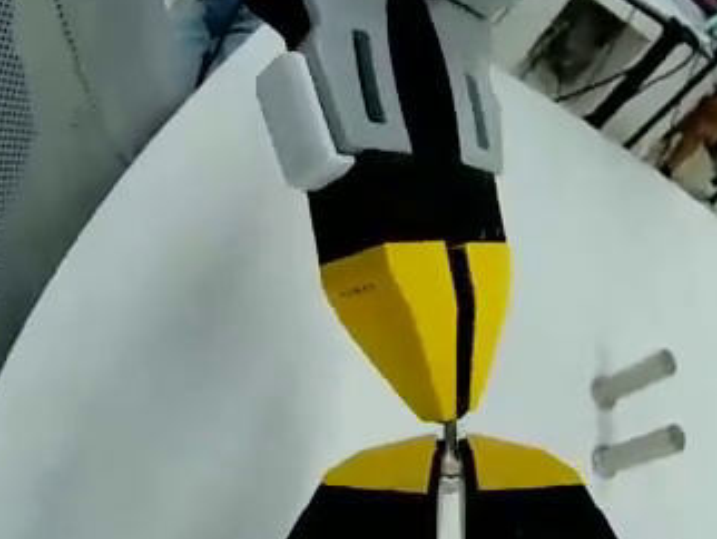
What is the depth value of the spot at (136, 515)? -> 17.8 cm
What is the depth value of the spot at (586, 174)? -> 45.2 cm
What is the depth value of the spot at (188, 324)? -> 23.4 cm
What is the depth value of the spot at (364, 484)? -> 8.8 cm
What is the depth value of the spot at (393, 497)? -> 8.2 cm
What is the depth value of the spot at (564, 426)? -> 28.2 cm
